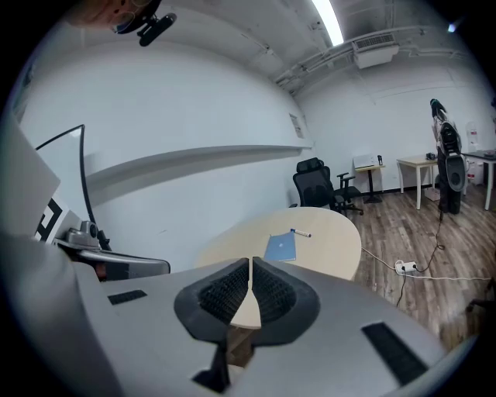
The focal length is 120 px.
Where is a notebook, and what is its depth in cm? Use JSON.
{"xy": [280, 247], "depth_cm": 57.1}
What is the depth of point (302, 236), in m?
0.598
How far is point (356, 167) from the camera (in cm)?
209.4
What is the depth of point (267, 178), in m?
1.588
